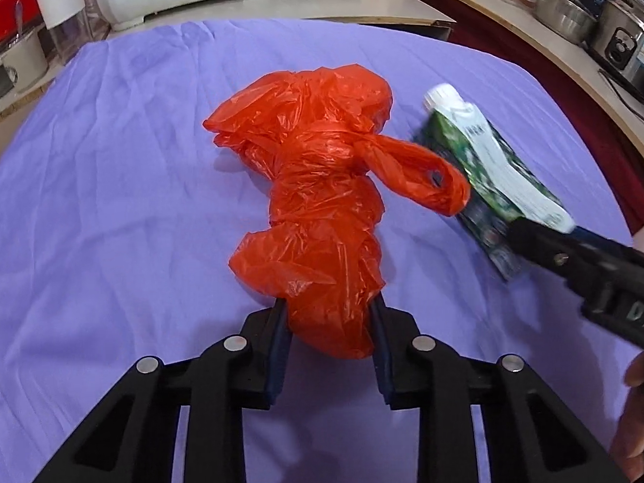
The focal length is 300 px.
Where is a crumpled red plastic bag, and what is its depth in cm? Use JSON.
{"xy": [317, 166], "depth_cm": 11.8}
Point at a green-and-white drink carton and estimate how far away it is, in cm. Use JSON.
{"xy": [488, 166], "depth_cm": 16.1}
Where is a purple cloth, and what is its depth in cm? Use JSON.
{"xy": [109, 185], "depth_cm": 15.6}
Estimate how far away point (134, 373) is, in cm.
5.6
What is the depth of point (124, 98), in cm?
20.6
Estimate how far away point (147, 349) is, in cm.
11.0
